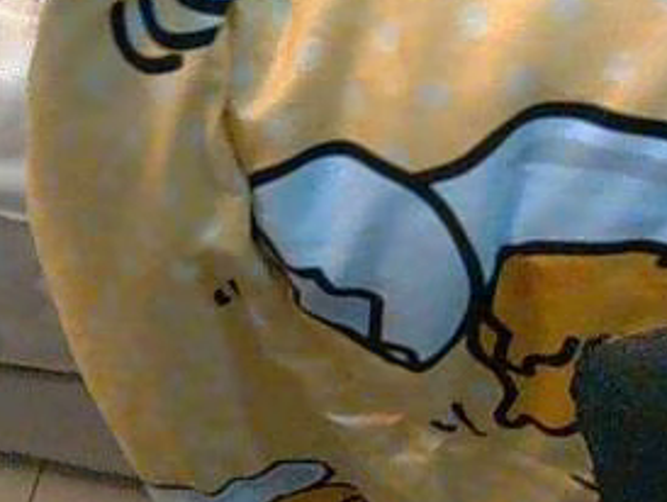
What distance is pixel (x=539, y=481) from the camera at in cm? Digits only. 47.7
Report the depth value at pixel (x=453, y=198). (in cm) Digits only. 34.9
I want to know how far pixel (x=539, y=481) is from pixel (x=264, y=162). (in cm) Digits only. 21.7
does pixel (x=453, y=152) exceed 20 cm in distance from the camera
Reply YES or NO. YES.
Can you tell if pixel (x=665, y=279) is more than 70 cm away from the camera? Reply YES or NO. NO.
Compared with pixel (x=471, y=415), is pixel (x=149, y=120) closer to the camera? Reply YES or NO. YES.
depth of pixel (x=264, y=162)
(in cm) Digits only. 36.1
